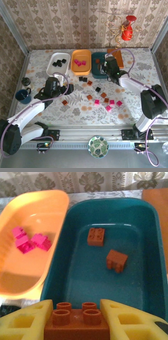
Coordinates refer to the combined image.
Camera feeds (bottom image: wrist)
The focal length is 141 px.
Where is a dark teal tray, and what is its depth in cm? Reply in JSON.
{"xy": [159, 239], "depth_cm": 20.2}
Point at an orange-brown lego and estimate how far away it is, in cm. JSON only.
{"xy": [77, 324], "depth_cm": 7.2}
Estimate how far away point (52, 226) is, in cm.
35.0
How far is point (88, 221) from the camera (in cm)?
31.3
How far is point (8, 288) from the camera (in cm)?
29.1
